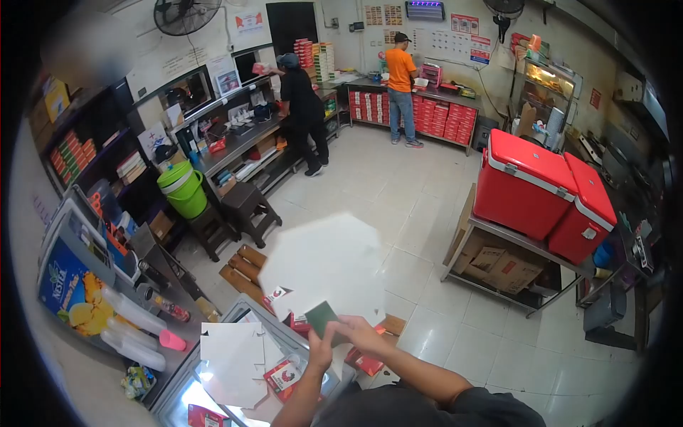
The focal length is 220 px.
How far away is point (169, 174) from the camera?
133.8cm

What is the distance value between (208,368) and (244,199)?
1370mm

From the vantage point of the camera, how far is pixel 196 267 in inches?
72.22

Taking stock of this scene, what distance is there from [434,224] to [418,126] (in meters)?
1.535

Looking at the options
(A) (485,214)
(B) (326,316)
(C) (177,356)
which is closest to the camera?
(B) (326,316)

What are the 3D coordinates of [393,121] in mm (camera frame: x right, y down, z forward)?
(668, -1207, 2754)

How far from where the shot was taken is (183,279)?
1384mm

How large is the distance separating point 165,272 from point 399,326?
1264mm

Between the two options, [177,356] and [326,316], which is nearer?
[326,316]

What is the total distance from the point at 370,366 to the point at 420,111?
2.865m

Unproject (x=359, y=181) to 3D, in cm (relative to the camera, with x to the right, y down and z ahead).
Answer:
(16.9, -31.2, 237.7)

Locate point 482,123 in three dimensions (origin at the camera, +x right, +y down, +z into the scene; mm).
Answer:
(1951, -1231, 2463)

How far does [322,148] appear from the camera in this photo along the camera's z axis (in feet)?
8.476

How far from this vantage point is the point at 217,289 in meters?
1.694

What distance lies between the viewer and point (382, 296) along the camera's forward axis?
563 mm

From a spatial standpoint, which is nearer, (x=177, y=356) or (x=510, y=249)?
(x=177, y=356)

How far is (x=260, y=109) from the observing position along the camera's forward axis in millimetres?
2302

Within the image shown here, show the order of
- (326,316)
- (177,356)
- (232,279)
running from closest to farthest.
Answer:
(326,316)
(177,356)
(232,279)

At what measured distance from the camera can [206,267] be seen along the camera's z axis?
1.842 meters

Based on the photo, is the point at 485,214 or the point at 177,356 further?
the point at 485,214

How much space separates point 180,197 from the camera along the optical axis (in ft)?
4.804

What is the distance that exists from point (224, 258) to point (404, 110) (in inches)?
107.60

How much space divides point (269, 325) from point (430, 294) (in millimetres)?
1254
